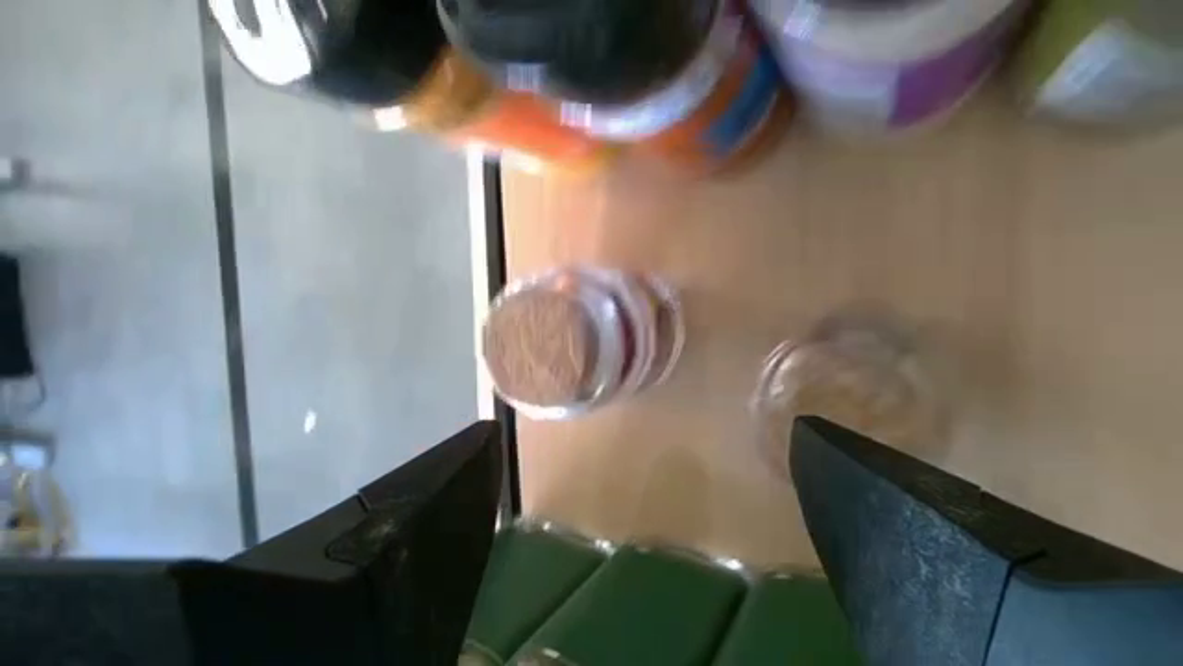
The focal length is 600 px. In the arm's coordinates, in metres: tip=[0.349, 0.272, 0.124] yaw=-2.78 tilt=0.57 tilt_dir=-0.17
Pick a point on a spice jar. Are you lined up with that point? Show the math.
Spice jar: pixel (585, 332)
Spot straight below the gripper: (758, 385)
Error right in the picture ≈ -0.026 m
Error up in the picture ≈ 0.018 m
Picture right, in the arm's axes = (cos(yaw), sin(yaw)) = (cos(-2.78), sin(-2.78)) = (-0.935, -0.354)
Picture up, in the arm's axes = (-sin(yaw), cos(yaw)) = (0.354, -0.935)
Move = error right × picture right + error up × picture up = -0.026 × (-0.935, -0.354) + 0.018 × (0.354, -0.935) = (0.031, -0.008) m
New position = tip + move = (0.349, 0.272) + (0.031, -0.008) = (0.380, 0.264) m
Length of the move = √(0.031² + (-0.008)²) = 0.032 m
Lined up (within 0.02 m)? 0.032 ≥ 0.02, so no
